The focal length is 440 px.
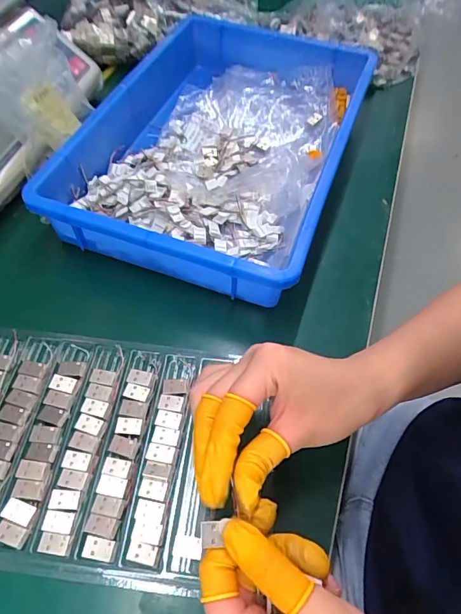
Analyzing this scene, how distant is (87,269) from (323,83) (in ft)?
1.183

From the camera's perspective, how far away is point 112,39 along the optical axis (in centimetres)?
57.1

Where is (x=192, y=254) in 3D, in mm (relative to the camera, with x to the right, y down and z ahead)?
(-29, -41, 342)

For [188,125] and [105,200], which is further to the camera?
[188,125]

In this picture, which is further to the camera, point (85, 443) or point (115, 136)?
point (115, 136)

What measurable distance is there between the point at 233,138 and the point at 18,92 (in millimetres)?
217

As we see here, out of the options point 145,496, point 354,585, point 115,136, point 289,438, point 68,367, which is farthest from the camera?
point 115,136

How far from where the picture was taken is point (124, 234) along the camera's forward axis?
355 millimetres

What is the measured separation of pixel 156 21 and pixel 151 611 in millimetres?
629

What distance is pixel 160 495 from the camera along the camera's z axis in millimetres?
295

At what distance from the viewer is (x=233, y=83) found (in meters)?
0.541

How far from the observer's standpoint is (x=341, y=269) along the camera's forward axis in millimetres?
417

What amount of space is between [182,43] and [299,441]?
51.6cm

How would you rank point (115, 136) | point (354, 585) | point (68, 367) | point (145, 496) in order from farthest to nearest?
point (115, 136) → point (354, 585) → point (68, 367) → point (145, 496)

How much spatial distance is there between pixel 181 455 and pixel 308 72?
463 millimetres

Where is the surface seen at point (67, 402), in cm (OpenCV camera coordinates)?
(-12.1, 7.1, 32.9)

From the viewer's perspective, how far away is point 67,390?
13.20 inches

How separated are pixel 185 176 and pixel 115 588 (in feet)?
1.149

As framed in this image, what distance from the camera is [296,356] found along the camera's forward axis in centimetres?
25.6

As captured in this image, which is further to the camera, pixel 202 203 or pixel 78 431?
pixel 202 203

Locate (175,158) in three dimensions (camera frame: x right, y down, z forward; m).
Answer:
(-0.059, -0.159, 0.475)

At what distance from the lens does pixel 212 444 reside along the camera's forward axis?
234 millimetres

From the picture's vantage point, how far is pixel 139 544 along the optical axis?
27.9cm
